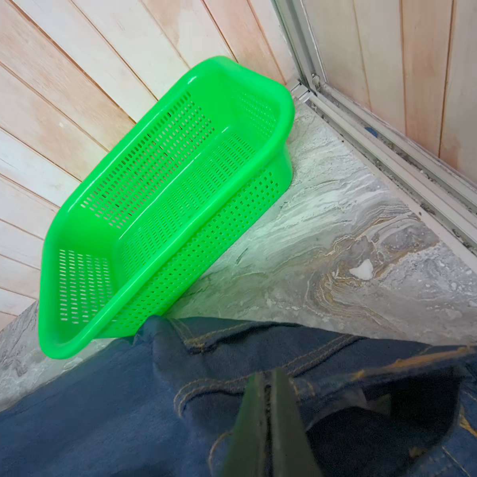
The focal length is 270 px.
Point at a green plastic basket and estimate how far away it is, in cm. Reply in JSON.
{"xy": [198, 171], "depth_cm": 45.0}
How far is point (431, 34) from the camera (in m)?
0.23
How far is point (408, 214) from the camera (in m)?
0.26
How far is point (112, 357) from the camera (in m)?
0.34
